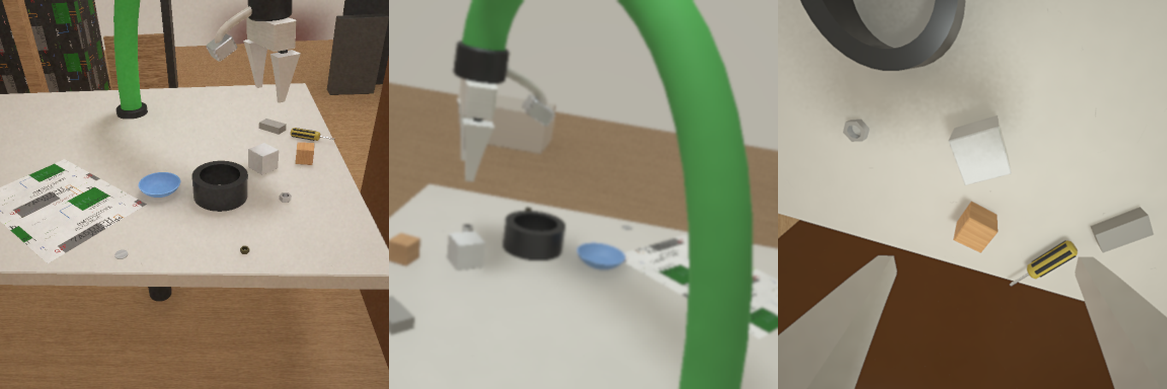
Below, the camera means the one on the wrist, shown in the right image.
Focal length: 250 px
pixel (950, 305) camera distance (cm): 57
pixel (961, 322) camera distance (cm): 54
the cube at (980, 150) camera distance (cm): 21
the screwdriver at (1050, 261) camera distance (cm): 30
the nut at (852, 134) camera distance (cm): 25
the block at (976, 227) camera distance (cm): 26
